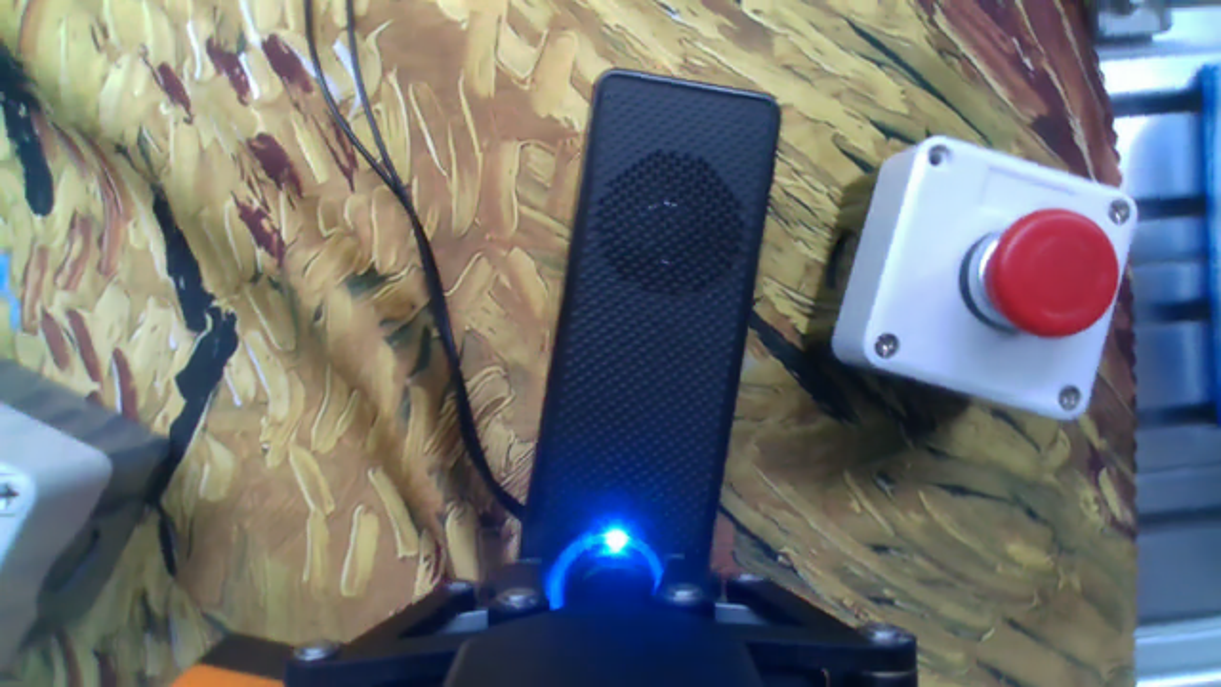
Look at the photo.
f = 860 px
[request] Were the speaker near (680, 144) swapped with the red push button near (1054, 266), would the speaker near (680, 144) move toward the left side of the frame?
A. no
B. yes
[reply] A
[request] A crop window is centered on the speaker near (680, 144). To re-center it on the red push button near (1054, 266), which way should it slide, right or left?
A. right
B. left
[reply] A
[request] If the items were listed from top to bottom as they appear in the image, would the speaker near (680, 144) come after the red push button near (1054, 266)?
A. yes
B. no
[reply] B
